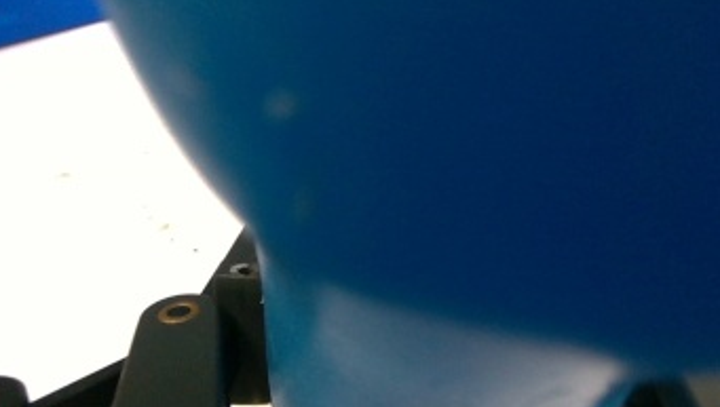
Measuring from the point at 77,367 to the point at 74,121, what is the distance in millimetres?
174

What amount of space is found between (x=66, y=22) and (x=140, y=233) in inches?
10.38

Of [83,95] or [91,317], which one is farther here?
[83,95]

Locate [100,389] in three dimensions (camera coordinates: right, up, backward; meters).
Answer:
(-0.039, -0.028, -0.069)

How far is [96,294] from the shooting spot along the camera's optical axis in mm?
182

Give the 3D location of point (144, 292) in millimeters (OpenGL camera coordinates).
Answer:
(-86, -36, -183)

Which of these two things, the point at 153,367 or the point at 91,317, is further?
the point at 91,317

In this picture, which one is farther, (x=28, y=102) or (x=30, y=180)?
(x=28, y=102)

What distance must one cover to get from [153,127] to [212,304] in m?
0.223

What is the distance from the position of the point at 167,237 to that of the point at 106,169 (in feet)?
0.221

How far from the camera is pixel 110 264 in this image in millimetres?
194

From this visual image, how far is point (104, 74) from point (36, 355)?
0.221 metres

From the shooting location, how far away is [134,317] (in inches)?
6.88

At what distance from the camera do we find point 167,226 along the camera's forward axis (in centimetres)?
21.1

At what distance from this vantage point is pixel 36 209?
21.8 centimetres

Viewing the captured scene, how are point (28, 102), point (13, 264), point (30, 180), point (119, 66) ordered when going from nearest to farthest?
point (13, 264) < point (30, 180) < point (28, 102) < point (119, 66)

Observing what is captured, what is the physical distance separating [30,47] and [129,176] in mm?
205

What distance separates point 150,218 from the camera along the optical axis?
0.214 metres

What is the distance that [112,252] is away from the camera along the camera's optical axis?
0.199 metres

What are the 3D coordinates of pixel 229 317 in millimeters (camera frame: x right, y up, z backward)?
(-24, -21, -84)

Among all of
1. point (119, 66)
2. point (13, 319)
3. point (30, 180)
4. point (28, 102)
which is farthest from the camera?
point (119, 66)

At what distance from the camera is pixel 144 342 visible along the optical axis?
6.9 centimetres

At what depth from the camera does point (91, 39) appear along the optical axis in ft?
1.185
